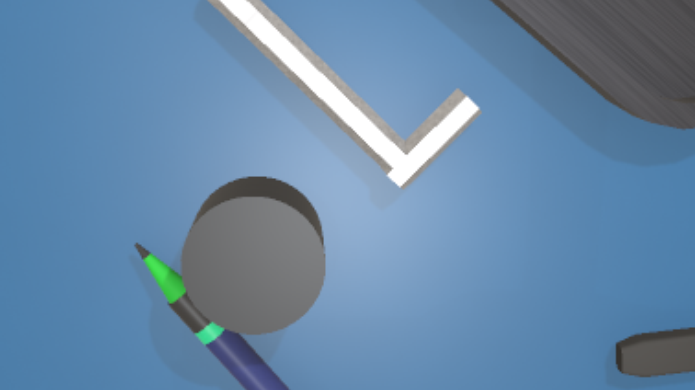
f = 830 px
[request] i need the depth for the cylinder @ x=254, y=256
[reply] 20.9 cm
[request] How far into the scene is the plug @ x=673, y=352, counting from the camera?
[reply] 24.0 cm
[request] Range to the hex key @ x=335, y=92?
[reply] 21.5 cm
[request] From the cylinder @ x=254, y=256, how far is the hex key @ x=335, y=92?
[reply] 4.7 cm
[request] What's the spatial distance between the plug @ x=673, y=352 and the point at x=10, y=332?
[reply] 18.7 cm
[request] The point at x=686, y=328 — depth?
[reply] 24.4 cm
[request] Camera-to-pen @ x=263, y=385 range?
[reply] 23.3 cm
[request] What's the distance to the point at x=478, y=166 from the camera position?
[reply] 23.1 cm
